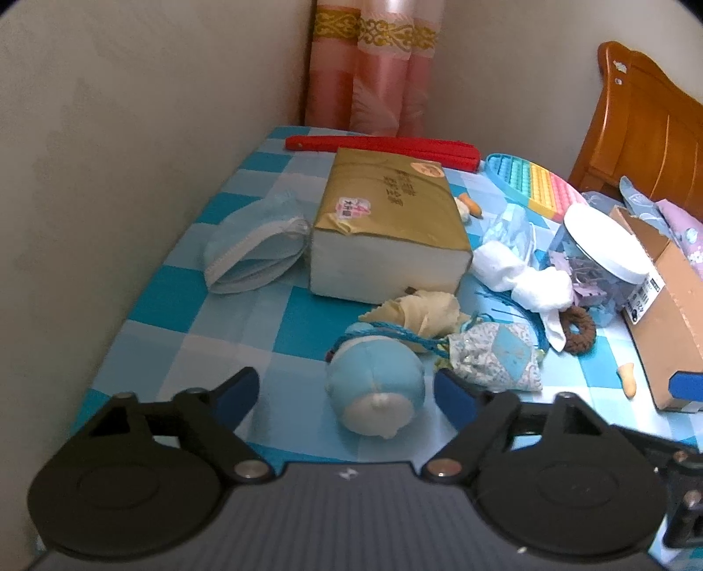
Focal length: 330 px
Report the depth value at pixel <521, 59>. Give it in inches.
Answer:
Roughly 31.6 inches
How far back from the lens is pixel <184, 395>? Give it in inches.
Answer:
Roughly 3.5 inches
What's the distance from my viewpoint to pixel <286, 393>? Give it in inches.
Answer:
Roughly 6.7 inches
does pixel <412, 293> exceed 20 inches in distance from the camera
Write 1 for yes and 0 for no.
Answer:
0
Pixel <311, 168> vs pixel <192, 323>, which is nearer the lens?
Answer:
Pixel <192, 323>
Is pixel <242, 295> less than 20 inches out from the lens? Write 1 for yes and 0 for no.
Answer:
1
